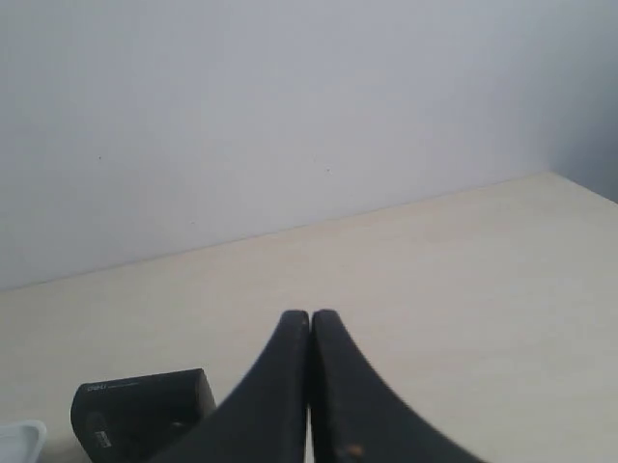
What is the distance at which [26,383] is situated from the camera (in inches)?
18.30

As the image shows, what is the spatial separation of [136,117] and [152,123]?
0.019 m

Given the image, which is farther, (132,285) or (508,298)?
(132,285)

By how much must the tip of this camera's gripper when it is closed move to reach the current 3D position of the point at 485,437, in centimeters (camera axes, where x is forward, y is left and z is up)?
(20.4, -11.8, -11.8)

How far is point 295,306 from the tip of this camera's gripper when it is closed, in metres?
0.385

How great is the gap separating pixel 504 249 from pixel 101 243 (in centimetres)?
50.8

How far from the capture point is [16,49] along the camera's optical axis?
1.746 feet

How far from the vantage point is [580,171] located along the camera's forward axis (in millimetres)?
699

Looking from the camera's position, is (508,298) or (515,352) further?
(508,298)

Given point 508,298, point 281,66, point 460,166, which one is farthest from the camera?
point 460,166

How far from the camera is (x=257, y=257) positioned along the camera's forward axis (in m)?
0.614

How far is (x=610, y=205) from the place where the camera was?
0.572 meters

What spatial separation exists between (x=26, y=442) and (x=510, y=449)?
1.221ft

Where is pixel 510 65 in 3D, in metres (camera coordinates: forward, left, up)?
(0.616, -0.260, 0.189)

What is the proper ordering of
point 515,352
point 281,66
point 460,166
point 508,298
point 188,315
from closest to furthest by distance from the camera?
point 515,352, point 508,298, point 188,315, point 281,66, point 460,166

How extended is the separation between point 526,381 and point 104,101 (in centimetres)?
52.3

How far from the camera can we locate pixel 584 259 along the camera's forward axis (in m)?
0.484

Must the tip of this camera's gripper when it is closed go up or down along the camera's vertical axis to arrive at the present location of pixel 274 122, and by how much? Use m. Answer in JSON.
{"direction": "up", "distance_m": 0.149}

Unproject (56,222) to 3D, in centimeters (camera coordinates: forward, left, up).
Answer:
(62.4, 32.6, -1.3)

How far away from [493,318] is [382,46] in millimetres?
344

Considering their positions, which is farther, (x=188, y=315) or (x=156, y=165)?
(x=156, y=165)

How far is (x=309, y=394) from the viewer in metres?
0.102

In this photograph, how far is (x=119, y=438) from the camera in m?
0.348

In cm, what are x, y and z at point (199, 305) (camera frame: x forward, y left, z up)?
(53.5, 12.1, -10.4)

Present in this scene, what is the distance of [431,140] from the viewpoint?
645mm

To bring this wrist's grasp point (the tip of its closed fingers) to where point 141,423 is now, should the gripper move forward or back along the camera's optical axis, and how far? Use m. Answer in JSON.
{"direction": "forward", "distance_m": 0.224}

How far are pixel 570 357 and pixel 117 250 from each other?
1.785 ft
